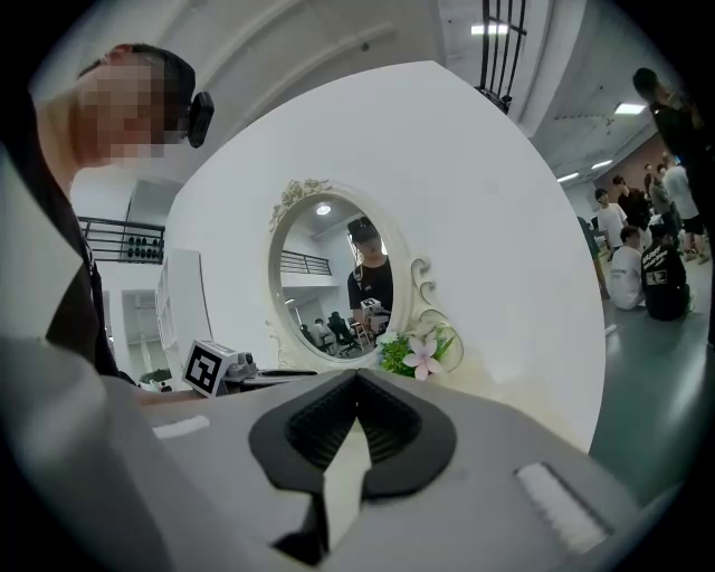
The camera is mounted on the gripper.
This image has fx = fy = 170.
- Depth estimate for the spot at column 264, row 190, please. Answer in cm. Reply in plain English.
- It's about 67.7 cm away.
- Who is nearer to the camera, the spot at column 450, row 310 or the spot at column 296, row 256? Reply in plain English.
- Going with the spot at column 450, row 310.
- camera to the spot at column 312, row 322 distance pls
Answer in cm. Reply in plain English.
- Somewhere near 60.0 cm.
- Give an estimate of the distance between the spot at column 450, row 310 and the spot at column 379, row 295. Answer in cm. Reply in plain English.
- 20.0 cm or so.
